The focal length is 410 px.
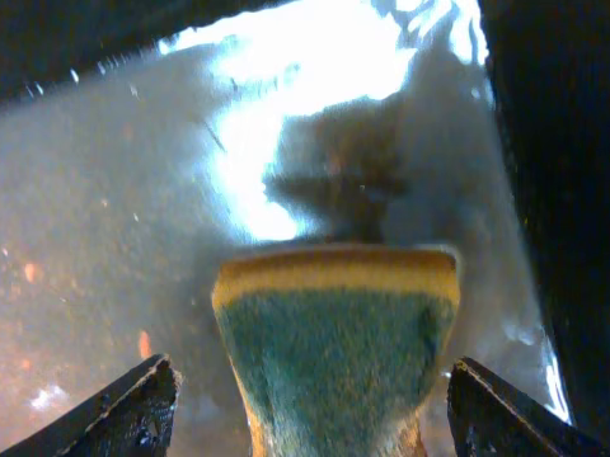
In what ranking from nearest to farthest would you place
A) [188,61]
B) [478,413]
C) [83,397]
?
[478,413] → [188,61] → [83,397]

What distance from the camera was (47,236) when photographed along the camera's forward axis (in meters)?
0.111

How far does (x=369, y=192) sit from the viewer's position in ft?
0.335

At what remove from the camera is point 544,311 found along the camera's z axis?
102mm

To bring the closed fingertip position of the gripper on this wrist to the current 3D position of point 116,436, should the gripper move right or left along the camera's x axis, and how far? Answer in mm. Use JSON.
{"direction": "left", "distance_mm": 33}

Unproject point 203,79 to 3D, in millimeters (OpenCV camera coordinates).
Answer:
(-24, -36, 100)

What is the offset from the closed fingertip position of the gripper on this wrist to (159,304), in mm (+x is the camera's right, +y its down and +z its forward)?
(-41, -14, 18)

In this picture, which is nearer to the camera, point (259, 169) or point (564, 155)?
point (564, 155)

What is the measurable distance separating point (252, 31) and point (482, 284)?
0.084 metres

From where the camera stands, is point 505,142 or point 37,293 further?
point 37,293

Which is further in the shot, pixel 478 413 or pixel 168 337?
pixel 168 337

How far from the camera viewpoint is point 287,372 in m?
0.082

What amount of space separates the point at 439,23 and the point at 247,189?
0.060 m

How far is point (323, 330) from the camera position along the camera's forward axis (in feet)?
0.261

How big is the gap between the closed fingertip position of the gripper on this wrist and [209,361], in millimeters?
34

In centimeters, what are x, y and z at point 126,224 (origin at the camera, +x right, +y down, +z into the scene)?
(-4.7, -0.1, 10.9)

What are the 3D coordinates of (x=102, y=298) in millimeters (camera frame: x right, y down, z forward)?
(-56, 19, 113)

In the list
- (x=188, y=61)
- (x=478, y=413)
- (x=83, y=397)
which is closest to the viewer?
(x=478, y=413)

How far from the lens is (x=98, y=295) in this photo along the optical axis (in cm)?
11.3

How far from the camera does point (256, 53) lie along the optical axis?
9.8cm

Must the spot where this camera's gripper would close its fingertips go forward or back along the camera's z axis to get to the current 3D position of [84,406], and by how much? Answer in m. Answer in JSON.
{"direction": "back", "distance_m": 0.027}

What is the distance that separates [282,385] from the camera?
0.083 metres

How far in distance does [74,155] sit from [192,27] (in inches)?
1.76

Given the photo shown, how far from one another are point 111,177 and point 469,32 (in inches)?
3.69

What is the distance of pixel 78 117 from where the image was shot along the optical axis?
104mm

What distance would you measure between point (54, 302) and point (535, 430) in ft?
0.386

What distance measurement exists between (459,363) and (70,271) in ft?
0.335
